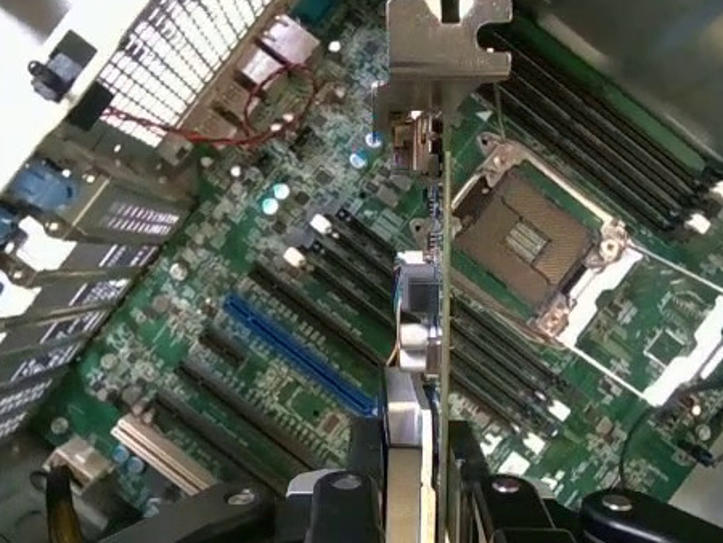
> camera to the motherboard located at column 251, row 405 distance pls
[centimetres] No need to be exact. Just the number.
32
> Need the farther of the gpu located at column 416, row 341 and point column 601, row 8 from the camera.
point column 601, row 8
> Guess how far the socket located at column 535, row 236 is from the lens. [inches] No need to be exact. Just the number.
13
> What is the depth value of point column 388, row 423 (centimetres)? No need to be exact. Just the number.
14
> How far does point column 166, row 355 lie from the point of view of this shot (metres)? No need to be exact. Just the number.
0.33
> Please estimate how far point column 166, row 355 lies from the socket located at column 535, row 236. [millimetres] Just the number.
199
